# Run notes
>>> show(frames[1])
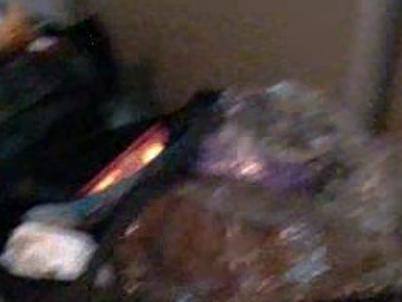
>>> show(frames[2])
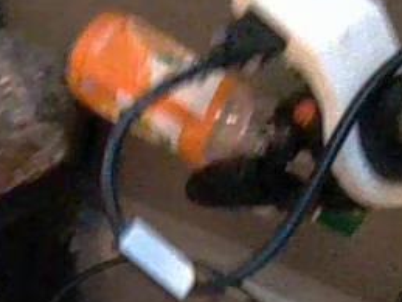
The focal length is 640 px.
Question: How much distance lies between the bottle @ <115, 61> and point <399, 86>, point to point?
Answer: 148 millimetres

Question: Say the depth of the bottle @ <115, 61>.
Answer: 333 millimetres

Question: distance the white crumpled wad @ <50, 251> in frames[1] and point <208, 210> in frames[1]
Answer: 172 millimetres

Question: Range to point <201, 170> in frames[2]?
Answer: 332 millimetres

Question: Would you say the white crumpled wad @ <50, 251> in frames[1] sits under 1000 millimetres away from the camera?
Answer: Yes

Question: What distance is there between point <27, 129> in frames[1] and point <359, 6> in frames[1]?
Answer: 441 millimetres

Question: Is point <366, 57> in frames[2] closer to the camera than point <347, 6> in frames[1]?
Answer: Yes

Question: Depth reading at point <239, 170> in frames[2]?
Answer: 306 millimetres

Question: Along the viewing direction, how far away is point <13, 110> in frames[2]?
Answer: 604 millimetres

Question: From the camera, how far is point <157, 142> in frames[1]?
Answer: 755 millimetres

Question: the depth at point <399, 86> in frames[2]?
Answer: 248 millimetres

